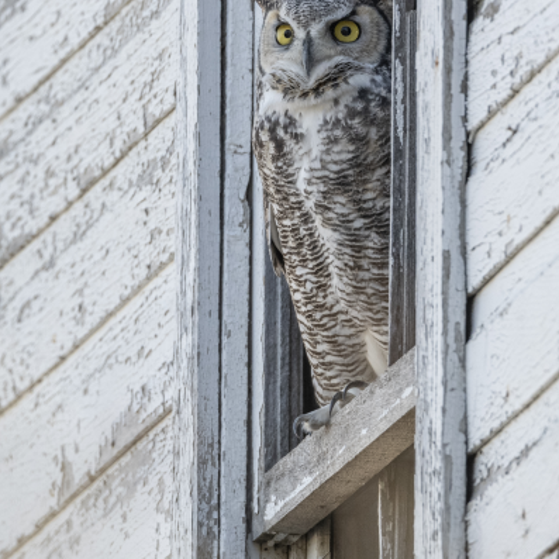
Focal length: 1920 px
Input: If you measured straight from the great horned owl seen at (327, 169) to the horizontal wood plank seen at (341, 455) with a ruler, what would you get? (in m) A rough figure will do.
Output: About 0.4 metres.
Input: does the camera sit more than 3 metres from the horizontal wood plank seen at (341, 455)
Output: No.
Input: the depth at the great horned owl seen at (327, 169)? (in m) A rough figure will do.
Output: About 2.0 metres.
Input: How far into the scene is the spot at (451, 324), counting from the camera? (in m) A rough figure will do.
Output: About 1.6 metres.
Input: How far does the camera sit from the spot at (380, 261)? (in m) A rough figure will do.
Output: About 2.0 metres.
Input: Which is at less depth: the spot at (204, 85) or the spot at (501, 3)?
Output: The spot at (501, 3).
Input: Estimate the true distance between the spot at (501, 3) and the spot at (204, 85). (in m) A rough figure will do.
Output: About 0.4 metres.
